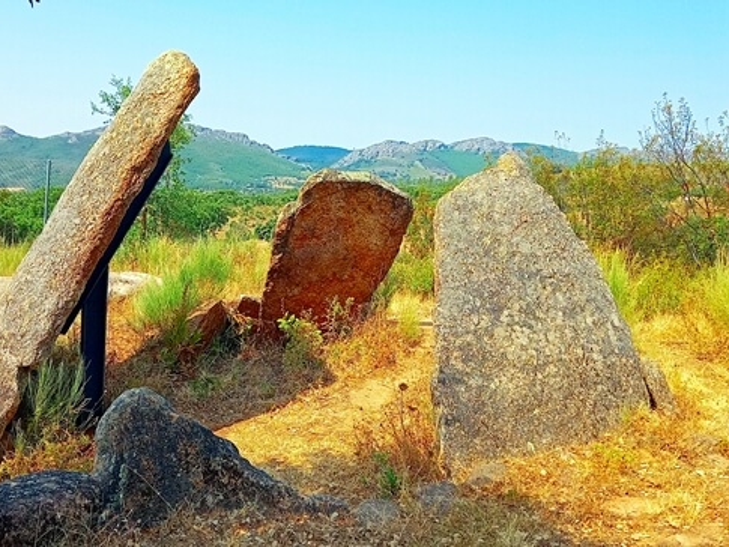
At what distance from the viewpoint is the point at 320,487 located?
458 centimetres

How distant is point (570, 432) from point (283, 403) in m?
2.25

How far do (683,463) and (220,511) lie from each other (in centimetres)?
219

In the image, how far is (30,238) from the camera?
1504 centimetres

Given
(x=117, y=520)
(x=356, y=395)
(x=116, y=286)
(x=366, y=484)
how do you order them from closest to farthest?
1. (x=117, y=520)
2. (x=366, y=484)
3. (x=356, y=395)
4. (x=116, y=286)

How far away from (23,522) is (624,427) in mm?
2928

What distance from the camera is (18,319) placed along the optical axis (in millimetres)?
5127

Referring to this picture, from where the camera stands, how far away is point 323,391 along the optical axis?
6.43m

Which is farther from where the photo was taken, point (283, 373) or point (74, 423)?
point (283, 373)

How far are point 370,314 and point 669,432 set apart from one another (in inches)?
120

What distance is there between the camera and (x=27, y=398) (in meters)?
5.20

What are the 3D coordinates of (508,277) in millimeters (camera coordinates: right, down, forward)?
(789, 21, 5228)

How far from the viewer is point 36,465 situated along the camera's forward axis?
4.89 metres

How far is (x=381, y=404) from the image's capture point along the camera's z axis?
601 cm

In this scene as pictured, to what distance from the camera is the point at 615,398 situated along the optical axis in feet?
15.9

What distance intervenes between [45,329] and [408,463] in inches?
82.3

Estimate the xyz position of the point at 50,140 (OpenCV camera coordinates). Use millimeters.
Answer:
(-21979, -9344, 63238)

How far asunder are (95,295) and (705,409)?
140 inches

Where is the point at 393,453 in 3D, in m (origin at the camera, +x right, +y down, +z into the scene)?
(0.14, 0.91, 4.75)

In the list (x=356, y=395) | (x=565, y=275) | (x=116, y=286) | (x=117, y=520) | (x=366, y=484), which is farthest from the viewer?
(x=116, y=286)

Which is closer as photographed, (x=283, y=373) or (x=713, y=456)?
(x=713, y=456)

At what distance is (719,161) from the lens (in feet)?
33.5

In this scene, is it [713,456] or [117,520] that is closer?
[117,520]
